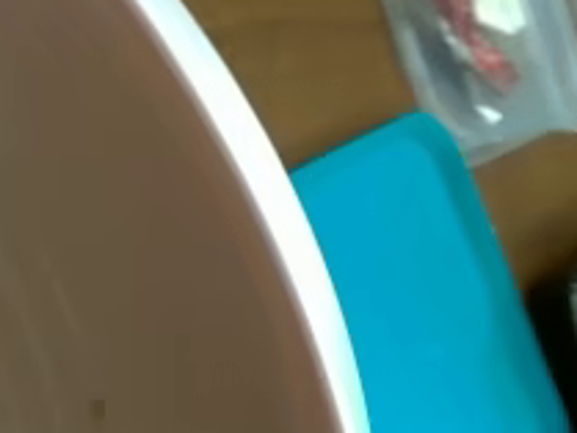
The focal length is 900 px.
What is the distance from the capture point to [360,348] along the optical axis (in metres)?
0.54

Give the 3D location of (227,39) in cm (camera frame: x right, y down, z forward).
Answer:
(-3.3, -10.1, 51.8)

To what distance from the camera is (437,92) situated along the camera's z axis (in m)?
0.66

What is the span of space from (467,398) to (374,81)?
22.7 cm

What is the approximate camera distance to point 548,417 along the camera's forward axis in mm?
673

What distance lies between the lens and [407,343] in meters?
0.57

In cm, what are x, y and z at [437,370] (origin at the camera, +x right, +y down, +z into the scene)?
(10.0, 10.3, 59.1)

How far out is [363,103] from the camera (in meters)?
0.60

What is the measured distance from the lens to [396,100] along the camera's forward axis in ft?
2.07

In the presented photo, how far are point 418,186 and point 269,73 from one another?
14.6 cm

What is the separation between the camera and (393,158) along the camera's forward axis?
60.6 centimetres

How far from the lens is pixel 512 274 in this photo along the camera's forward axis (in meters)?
0.69

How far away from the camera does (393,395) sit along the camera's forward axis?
55.1cm

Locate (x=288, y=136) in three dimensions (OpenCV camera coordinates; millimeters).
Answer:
(2, -48, 538)
